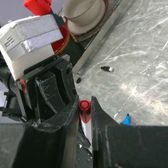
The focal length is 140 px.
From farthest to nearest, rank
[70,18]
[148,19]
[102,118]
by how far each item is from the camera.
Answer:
[70,18], [148,19], [102,118]

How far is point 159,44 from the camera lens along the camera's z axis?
14.43 inches

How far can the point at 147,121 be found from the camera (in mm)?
311

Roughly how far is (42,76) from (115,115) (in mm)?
260

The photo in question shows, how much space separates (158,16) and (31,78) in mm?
425

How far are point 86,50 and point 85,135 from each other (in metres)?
0.33

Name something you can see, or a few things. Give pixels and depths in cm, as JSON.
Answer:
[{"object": "red cap", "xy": [84, 109], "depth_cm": 13.0}, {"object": "black cap", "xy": [107, 68], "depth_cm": 42.3}]

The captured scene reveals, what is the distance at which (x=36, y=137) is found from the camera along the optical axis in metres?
0.04

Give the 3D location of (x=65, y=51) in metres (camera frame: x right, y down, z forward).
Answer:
(-0.056, -0.096, 0.410)

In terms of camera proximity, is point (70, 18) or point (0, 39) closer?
point (0, 39)

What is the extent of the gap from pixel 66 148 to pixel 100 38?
0.45 meters

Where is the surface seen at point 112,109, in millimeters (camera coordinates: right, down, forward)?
(77, 70, 373)

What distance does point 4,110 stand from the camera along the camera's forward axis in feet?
1.30

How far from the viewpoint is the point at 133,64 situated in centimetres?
38.9

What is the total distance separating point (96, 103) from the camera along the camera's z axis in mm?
119

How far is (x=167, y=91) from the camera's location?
1.021 feet

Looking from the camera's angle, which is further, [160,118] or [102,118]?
[160,118]

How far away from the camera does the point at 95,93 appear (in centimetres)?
42.7
